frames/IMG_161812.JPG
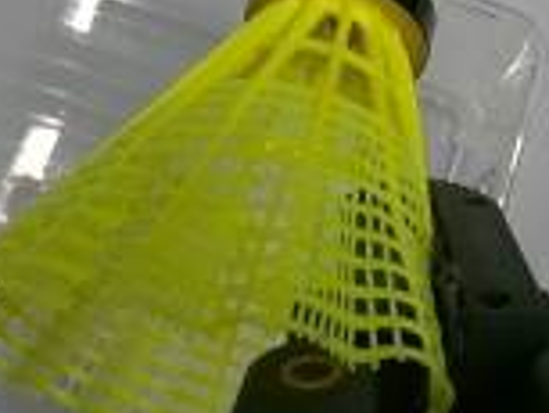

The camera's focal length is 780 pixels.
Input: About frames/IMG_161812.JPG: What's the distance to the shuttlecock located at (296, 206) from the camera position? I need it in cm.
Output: From where the picture was taken, the shuttlecock located at (296, 206) is about 9 cm away.
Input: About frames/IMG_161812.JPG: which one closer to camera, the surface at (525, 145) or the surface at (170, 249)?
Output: Comparing the surface at (525, 145) and the surface at (170, 249), the smaller distance from the camera belongs to the surface at (170, 249).
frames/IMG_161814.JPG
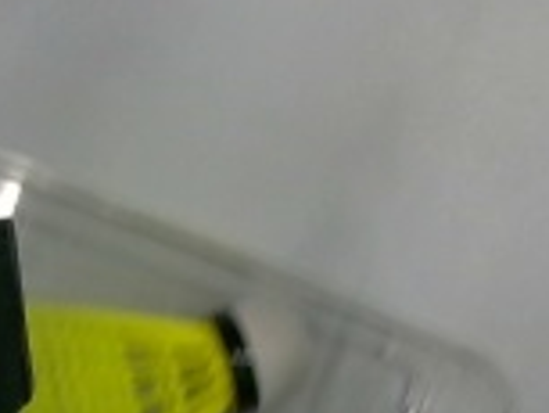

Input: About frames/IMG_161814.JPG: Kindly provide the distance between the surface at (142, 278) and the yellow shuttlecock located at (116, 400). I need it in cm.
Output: The real-world distance between the surface at (142, 278) and the yellow shuttlecock located at (116, 400) is approximately 4 cm.
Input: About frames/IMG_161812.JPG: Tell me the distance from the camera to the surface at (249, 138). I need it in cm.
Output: The distance between the camera and the surface at (249, 138) comes out to 9 cm.
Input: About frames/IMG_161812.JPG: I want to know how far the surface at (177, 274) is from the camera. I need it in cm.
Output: The surface at (177, 274) sits 9 cm from the camera.
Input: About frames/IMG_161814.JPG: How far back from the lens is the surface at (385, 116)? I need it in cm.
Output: Relative to the camera, the surface at (385, 116) sits at a depth of 22 cm.
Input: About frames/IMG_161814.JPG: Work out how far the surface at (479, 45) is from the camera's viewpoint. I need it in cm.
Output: The surface at (479, 45) sits 23 cm from the camera.
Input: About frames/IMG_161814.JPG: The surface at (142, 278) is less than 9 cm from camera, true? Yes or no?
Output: No
